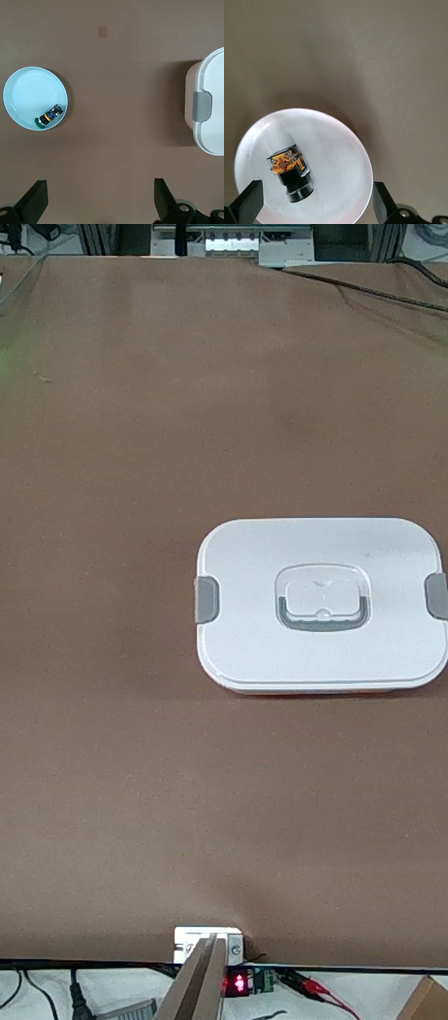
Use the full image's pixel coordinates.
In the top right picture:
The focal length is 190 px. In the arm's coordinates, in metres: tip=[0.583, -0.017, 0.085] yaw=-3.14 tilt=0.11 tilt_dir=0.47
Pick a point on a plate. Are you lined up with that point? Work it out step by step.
Plate: pixel (316, 206)
Going straight down, the gripper lands at: (329, 153)
Offset right in the image ≈ -0.019 m
Offset up in the image ≈ -0.079 m
Image right, in the arm's axes = (cos(yaw), sin(yaw)) = (cos(-3.14), sin(-3.14)) = (-1.000, -0.002)
Image up, in the arm's axes = (-sin(yaw), cos(yaw)) = (0.002, -1.000)
Move = offset right * image right + offset up * image up = -0.019 * (-1.000, -0.002) + (-0.079) * (0.002, -1.000) = (0.019, 0.079) m
Target = tip + move = (0.583, -0.017) + (0.019, 0.079) = (0.602, 0.062) m
Length of the move = sqrt(0.019^2 + 0.079^2) = 0.081 m
Lined up (within 0.02 m)? 0.081 >= 0.02, so no
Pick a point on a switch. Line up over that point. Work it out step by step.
Switch: pixel (289, 171)
Going straight down, the gripper lands at: (329, 153)
Offset right in the image ≈ -0.045 m
Offset up in the image ≈ -0.013 m
Image right, in the arm's axes = (cos(yaw), sin(yaw)) = (cos(-3.14), sin(-3.14)) = (-1.000, -0.002)
Image up, in the arm's axes = (-sin(yaw), cos(yaw)) = (0.002, -1.000)
Move = offset right * image right + offset up * image up = -0.045 * (-1.000, -0.002) + (-0.013) * (0.002, -1.000) = (0.045, 0.013) m
Target = tip + move = (0.583, -0.017) + (0.045, 0.013) = (0.628, -0.004) m
Length of the move = sqrt(0.045^2 + 0.013^2) = 0.047 m
Lined up already (within 0.02 m)? 0.047 >= 0.02, so no
